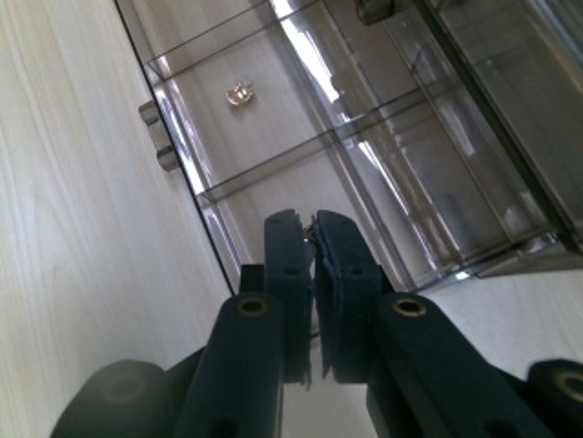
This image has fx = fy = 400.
What's the distance from my viewpoint to point column 66, row 272? (in m) Just the number. -> 0.190
Please tell me the depth of point column 221, row 192 as seen from the camera. (in m) Just the number. -> 0.189
Q: distance between point column 237, row 35 and point column 538, row 187? (in m) Just the number. -> 0.157
distance camera point column 394, row 219
(in m) Just the number. -> 0.179
How much is the distance from point column 66, row 272 to point column 172, row 280? (in m) Just the number. -> 0.055
distance from camera to point column 341, row 254? (in m) Just the number. -> 0.085
